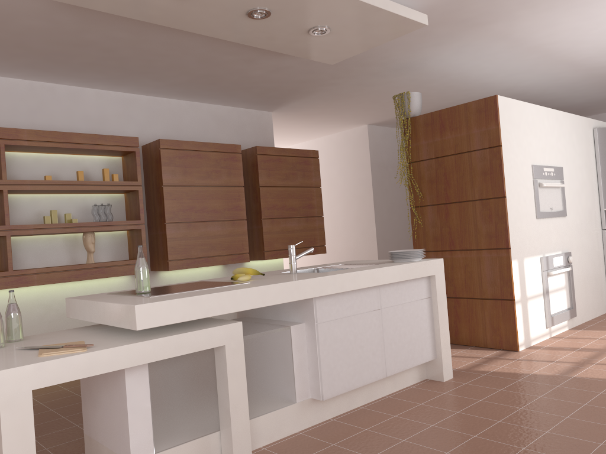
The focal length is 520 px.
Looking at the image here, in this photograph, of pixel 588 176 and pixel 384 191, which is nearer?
pixel 588 176

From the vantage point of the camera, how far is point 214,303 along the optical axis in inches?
90.4

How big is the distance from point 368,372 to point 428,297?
2.42ft

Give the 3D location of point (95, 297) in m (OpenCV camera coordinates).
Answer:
(-1.02, 0.34, 2.58)

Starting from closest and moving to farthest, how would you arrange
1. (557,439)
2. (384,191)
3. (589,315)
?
(557,439)
(589,315)
(384,191)

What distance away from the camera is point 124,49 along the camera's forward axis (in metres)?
3.88

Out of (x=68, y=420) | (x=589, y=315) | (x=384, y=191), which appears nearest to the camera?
(x=68, y=420)

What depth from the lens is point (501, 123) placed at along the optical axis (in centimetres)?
410

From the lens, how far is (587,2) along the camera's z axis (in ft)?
12.1

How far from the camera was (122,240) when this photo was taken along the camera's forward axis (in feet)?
15.6

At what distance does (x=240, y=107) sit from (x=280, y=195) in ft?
3.61

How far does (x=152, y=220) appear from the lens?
493 cm

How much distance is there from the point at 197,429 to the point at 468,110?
322 centimetres

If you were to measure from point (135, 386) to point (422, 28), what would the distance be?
3.19 meters

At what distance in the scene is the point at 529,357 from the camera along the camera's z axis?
3.84 m

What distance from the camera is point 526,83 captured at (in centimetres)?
573

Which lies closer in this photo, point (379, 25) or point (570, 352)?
point (379, 25)

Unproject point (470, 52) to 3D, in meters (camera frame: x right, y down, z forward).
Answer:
(1.45, -1.52, 4.55)

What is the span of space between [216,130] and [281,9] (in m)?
2.65

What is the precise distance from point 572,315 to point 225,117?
395 centimetres

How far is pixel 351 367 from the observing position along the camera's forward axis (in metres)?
2.90

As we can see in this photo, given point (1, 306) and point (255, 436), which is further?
point (1, 306)

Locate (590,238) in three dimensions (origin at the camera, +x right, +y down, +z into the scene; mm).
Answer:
(2836, 114, 5179)
